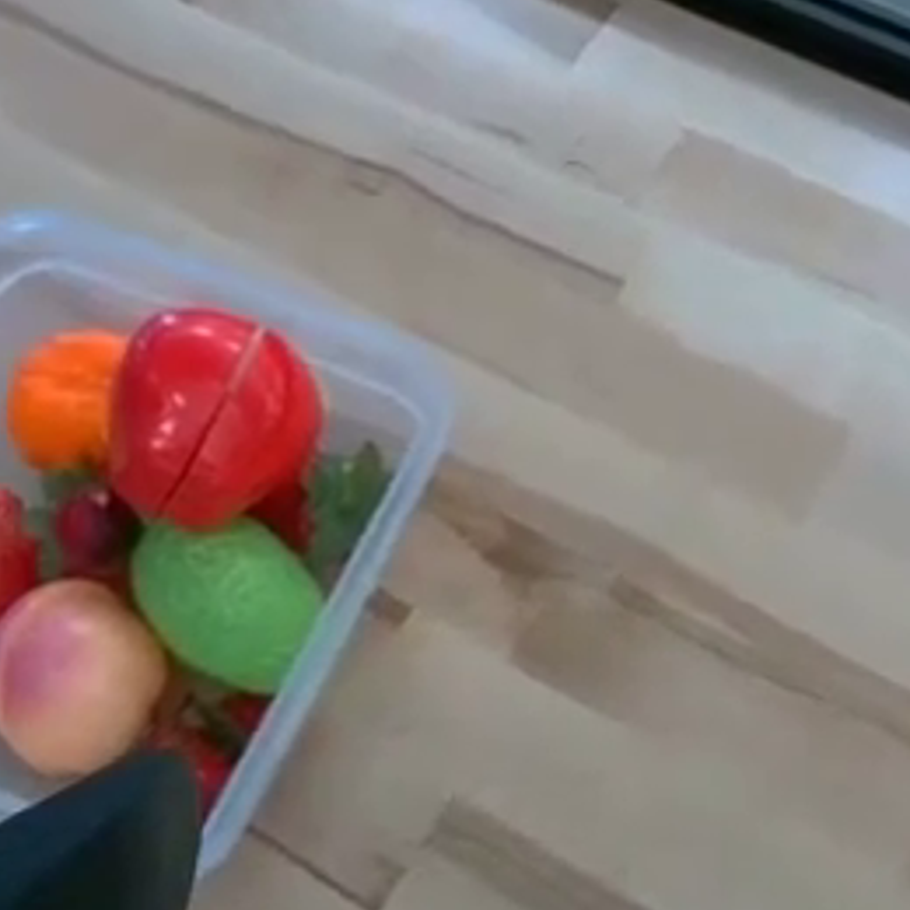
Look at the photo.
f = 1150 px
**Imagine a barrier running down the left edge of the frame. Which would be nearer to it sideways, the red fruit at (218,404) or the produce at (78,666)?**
the produce

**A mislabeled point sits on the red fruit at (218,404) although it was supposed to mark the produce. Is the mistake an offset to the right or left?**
right

